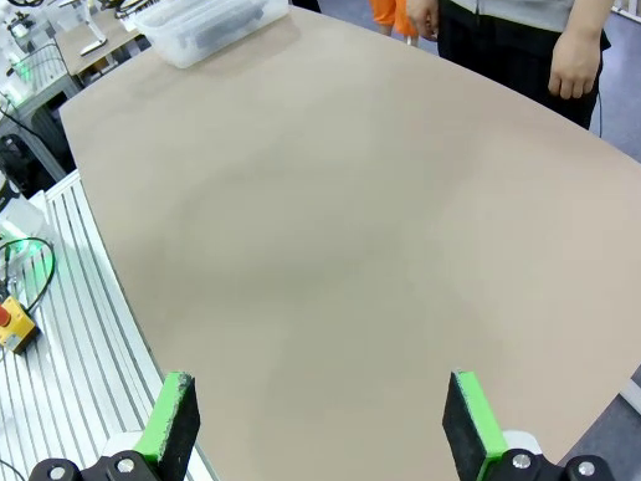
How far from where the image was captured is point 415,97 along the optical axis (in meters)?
0.636

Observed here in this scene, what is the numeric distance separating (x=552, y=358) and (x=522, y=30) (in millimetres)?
625

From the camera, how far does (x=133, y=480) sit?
0.267ft

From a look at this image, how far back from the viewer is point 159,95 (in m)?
0.846

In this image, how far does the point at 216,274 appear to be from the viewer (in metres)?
0.510

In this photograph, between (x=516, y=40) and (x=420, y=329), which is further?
(x=516, y=40)

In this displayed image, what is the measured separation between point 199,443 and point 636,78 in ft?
8.492

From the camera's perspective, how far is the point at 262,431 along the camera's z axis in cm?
38.0

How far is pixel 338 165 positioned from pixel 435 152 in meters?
0.126

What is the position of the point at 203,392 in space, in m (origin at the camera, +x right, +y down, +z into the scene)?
(-0.116, 0.149, 0.418)

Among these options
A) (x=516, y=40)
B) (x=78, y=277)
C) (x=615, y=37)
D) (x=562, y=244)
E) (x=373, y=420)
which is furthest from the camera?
(x=615, y=37)

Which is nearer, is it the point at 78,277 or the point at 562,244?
the point at 562,244

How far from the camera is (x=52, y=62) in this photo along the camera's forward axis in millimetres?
1903

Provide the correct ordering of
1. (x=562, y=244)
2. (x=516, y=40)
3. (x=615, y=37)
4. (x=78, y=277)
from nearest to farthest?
(x=562, y=244) → (x=516, y=40) → (x=78, y=277) → (x=615, y=37)

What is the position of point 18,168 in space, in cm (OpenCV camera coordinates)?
(-176.5, -45.2, 220.9)

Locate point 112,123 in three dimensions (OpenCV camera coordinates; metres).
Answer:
(-0.419, -0.243, 0.829)

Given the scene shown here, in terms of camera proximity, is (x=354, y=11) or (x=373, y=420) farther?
(x=354, y=11)

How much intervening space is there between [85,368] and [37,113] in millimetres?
1967

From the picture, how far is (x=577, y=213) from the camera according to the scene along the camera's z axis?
44.7cm

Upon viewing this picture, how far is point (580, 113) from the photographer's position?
78.3 centimetres

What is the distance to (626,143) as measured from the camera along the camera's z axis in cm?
163.1

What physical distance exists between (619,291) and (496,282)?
132 mm

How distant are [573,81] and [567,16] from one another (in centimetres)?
12.1
